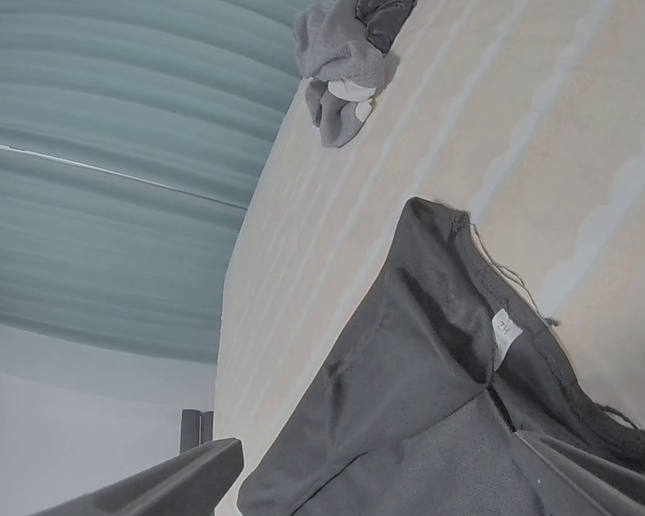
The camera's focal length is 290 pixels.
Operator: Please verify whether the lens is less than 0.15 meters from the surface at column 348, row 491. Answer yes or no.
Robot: No.
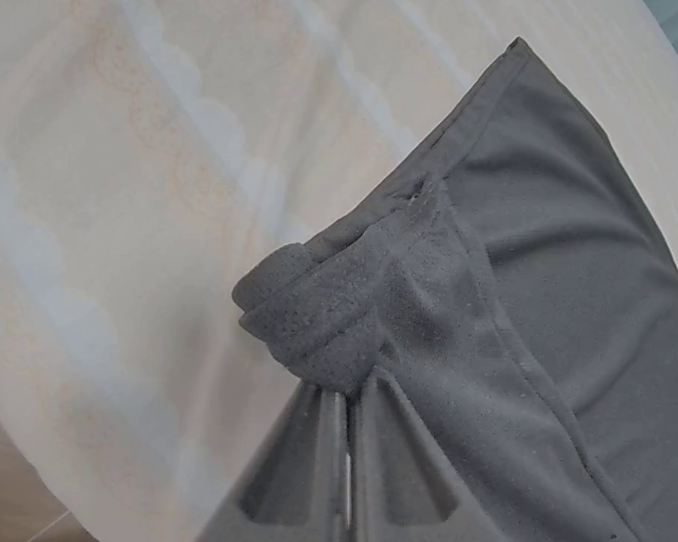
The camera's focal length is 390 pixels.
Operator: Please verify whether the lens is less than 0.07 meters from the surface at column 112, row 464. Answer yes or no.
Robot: No.
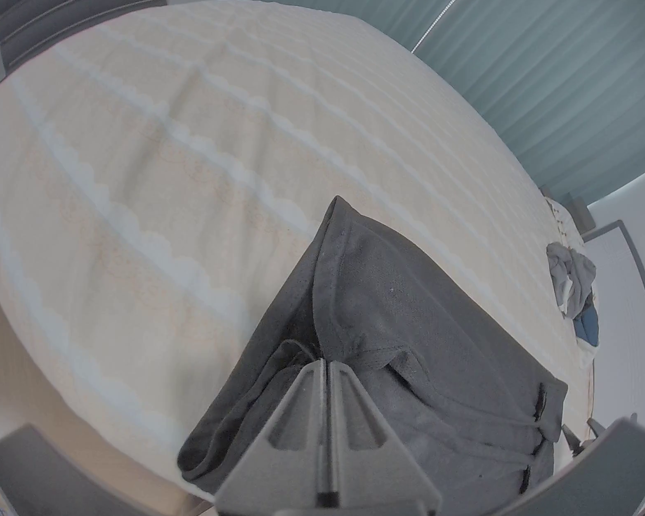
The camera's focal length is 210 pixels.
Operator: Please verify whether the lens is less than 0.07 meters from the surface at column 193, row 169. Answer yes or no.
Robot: No.
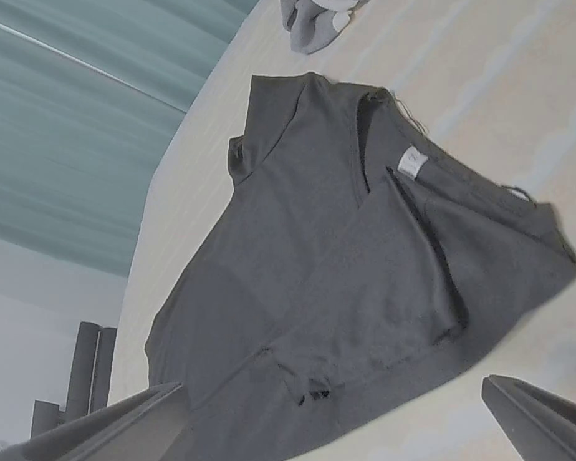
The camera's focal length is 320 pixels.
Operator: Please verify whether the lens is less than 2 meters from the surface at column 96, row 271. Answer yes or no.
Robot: No.
